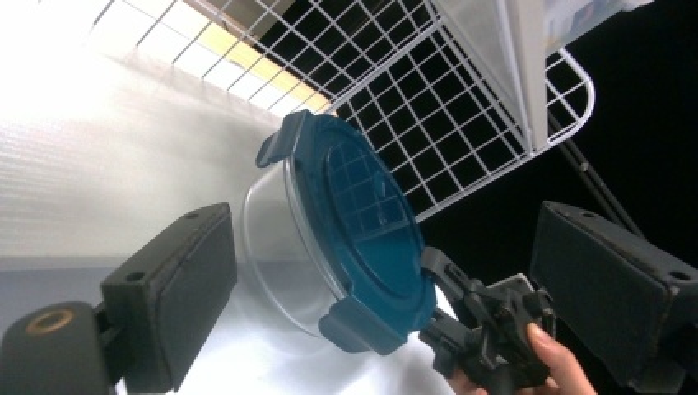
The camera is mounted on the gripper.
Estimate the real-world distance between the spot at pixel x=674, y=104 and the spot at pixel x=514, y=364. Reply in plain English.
The Euclidean distance from the spot at pixel x=674, y=104 to the spot at pixel x=514, y=364 measures 45.8 in.
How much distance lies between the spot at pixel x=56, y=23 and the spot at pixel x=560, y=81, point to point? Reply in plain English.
A straight line from the spot at pixel x=56, y=23 to the spot at pixel x=560, y=81 would be 48.6 in long.
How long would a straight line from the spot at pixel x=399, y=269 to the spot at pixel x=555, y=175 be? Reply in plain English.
Measured in 3D, the distance from the spot at pixel x=399, y=269 to the spot at pixel x=555, y=175 is 41.9 in.
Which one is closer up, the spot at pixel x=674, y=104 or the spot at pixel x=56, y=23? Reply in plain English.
When the spot at pixel x=674, y=104 and the spot at pixel x=56, y=23 are compared by distance to the camera, the closer is the spot at pixel x=56, y=23.
